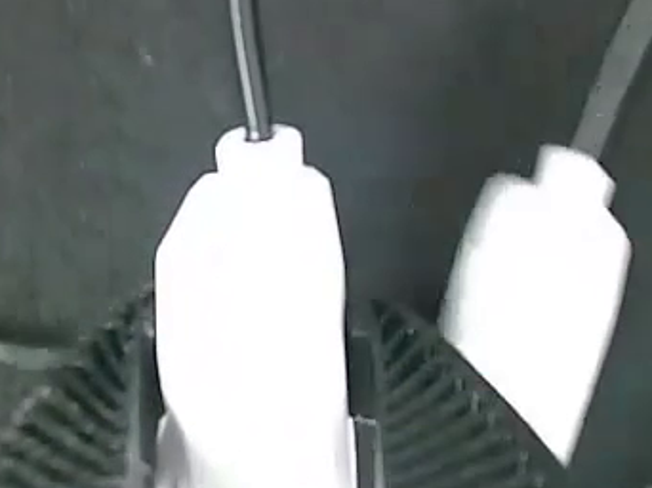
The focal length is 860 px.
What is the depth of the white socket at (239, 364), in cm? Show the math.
True size ≈ 2.5 cm
Opposite edges: (157, 364), (346, 364)
Size in pixels = 346 - 157 = 189 px
Depth = focal length · true size / size in pixels = 860 · 2.5 / 189 = 11.4 cm
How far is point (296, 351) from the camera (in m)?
0.115
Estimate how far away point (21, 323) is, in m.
0.175
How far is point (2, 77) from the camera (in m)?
0.164
